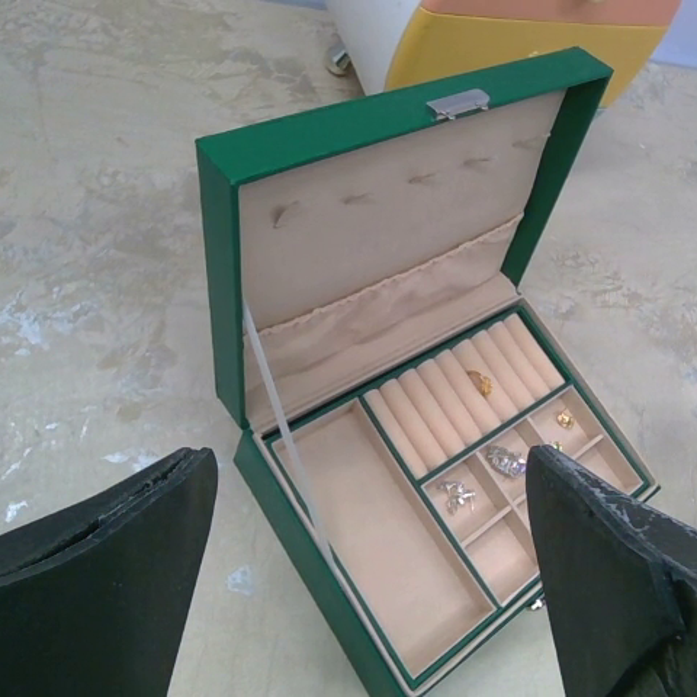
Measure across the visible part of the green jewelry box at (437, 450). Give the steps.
Actual size ~ 28.9 cm
Opposite edges: (398, 91), (461, 659)
Size in the image = sqrt((461 - 398)**2 + (659 - 91)**2) = 571 px
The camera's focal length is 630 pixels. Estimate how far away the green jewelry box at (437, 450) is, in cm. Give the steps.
Distance from the camera = focal length * actual size / size in the image = 630 * 28.9 / 571 = 31.9 cm
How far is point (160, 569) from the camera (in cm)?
11.2
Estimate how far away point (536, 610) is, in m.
0.423
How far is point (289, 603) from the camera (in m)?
0.375
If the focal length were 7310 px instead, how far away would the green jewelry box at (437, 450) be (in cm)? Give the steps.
Distance from the camera = focal length * actual size / size in the image = 7310 * 28.9 / 571 = 370.0 cm
